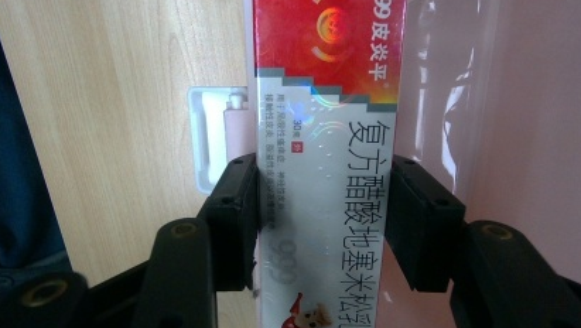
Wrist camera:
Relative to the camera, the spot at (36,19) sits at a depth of 21.4cm.
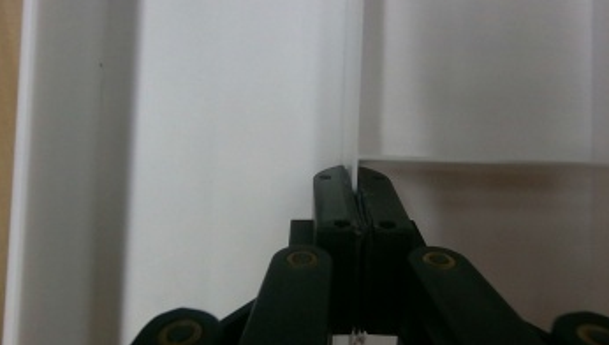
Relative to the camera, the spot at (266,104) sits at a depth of 19.5cm.
